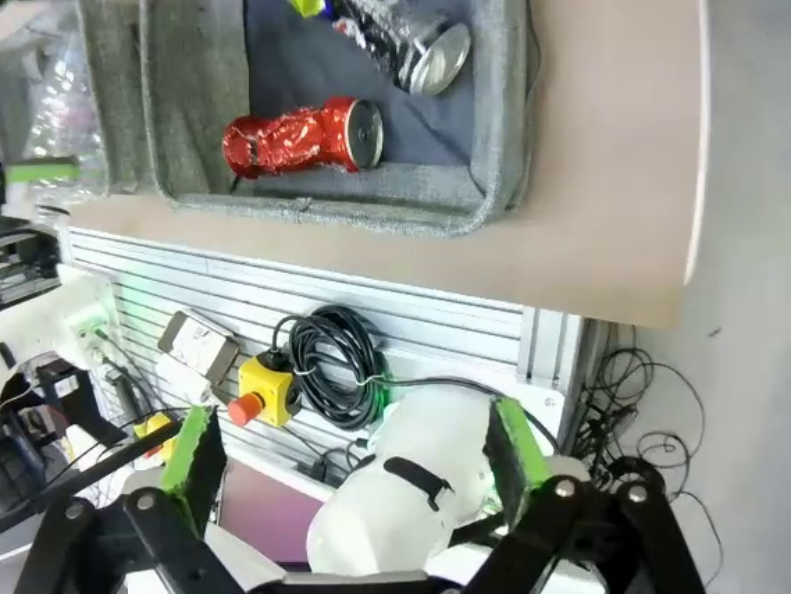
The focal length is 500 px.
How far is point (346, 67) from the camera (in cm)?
36.6
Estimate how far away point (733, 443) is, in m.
0.925
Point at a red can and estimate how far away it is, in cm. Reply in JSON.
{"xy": [338, 134], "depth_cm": 33.8}
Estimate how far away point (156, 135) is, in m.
0.389
